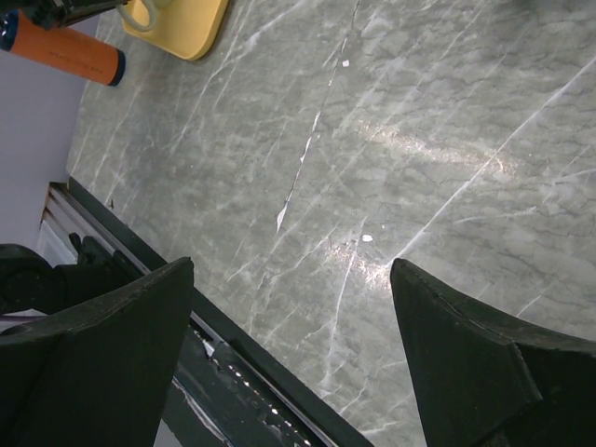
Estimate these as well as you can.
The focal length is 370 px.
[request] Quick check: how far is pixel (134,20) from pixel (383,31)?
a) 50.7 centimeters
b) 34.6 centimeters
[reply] b) 34.6 centimeters
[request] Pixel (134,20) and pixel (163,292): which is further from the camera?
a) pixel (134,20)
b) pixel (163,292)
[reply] a) pixel (134,20)
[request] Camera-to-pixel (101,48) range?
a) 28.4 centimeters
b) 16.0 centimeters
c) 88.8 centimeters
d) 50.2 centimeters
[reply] d) 50.2 centimeters
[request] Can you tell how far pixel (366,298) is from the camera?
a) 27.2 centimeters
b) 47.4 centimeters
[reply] a) 27.2 centimeters
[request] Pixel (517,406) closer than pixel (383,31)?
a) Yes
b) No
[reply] a) Yes
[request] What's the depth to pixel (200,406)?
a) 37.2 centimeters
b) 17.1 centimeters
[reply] a) 37.2 centimeters
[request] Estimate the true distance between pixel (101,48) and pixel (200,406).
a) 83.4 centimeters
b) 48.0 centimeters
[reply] b) 48.0 centimeters
